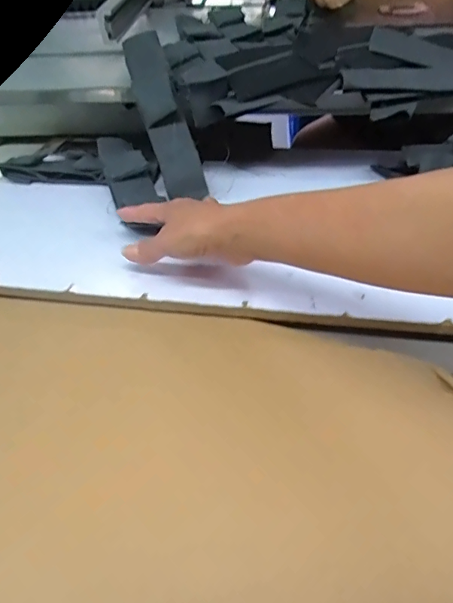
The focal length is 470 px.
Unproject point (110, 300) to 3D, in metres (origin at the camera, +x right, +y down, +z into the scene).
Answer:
(-0.098, -0.001, 0.398)

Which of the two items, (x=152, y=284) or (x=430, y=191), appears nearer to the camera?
(x=430, y=191)

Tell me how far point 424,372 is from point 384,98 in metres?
0.303

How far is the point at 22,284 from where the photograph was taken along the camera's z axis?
414 millimetres

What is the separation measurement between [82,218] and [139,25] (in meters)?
0.537

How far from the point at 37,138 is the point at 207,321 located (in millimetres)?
538

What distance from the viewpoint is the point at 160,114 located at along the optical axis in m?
0.532

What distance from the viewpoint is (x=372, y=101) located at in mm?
489

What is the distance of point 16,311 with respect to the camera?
0.405 m

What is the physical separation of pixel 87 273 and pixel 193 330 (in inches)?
4.56

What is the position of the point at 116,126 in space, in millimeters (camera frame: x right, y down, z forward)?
(-167, -264, 706)

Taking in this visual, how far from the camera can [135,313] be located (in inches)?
15.51

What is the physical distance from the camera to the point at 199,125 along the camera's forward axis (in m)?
0.533

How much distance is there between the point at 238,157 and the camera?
2.074 feet

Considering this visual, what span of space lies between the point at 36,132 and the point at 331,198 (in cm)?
64.2

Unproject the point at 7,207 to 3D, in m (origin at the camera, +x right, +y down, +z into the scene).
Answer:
(-0.259, -0.111, 0.551)

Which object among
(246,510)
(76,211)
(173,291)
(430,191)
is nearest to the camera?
(430,191)

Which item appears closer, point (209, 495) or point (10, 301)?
point (209, 495)

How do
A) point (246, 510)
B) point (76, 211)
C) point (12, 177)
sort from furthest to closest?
1. point (12, 177)
2. point (76, 211)
3. point (246, 510)

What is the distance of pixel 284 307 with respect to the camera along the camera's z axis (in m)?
0.375

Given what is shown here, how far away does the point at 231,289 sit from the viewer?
39.3 centimetres

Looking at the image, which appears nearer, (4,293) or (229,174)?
(4,293)

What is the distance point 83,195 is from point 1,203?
100 millimetres
